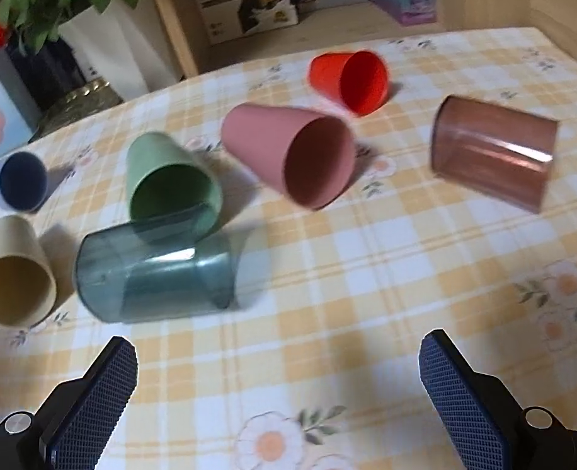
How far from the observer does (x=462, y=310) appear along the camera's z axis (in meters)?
0.217

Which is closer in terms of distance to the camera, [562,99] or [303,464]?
[303,464]

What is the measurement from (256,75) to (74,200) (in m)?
0.276

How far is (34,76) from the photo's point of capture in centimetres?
63.0

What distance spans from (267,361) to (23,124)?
0.670 metres

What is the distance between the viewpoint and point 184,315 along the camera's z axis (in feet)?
0.822

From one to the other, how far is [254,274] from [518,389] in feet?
0.610

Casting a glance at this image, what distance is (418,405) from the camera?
18.7 cm

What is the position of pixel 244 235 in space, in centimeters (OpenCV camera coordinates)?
(-3.4, 0.0, 29.4)

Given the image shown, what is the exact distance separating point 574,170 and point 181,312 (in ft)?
1.102

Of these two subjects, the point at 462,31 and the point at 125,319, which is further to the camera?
the point at 462,31

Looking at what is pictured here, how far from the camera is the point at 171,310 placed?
0.230 m

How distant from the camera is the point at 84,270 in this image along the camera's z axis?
0.724ft

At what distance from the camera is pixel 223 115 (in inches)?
16.80

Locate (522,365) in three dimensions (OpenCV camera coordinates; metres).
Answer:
(0.134, 0.074, 0.185)

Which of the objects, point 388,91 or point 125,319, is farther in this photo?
point 388,91

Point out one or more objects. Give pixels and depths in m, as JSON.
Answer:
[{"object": "flower vase", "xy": [105, 40], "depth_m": 0.449}]

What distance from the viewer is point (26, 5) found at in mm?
312
